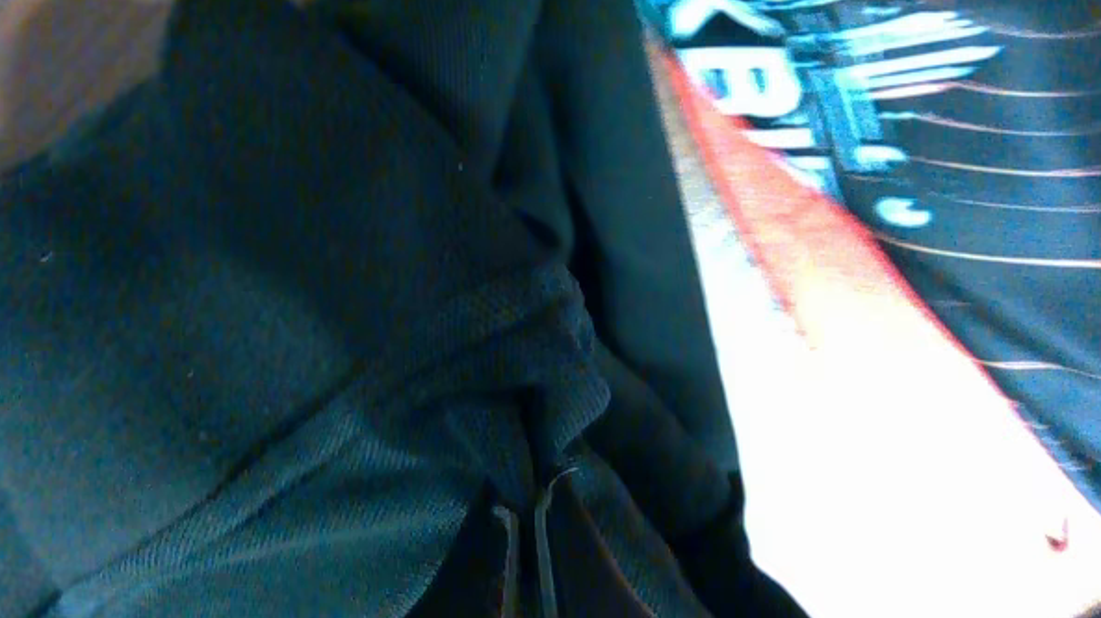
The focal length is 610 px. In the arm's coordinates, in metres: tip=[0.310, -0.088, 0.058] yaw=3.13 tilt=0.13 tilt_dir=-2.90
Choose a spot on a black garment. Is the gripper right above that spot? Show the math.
Black garment: at (301, 427)
Going straight down, the gripper lands at: (509, 446)
Gap right in the picture ≈ -0.042 m
Gap up in the picture ≈ -0.004 m
Picture right, in the arm's axes = (cos(yaw), sin(yaw)) = (cos(3.13), sin(3.13)) = (-1.000, 0.012)
Picture up, in the arm's axes = (-sin(yaw), cos(yaw)) = (-0.012, -1.000)
Move = gap right × picture right + gap up × picture up = -0.042 × (-1.000, 0.012) + (-0.004) × (-0.012, -1.000) = (0.042, 0.003) m
New position = tip + move = (0.310, -0.088) + (0.042, 0.003) = (0.352, -0.085) m
Length of the move = √(0.042² + 0.003²) = 0.042 m
Lined up (within 0.02 m)? 0.042 ≥ 0.02, so no
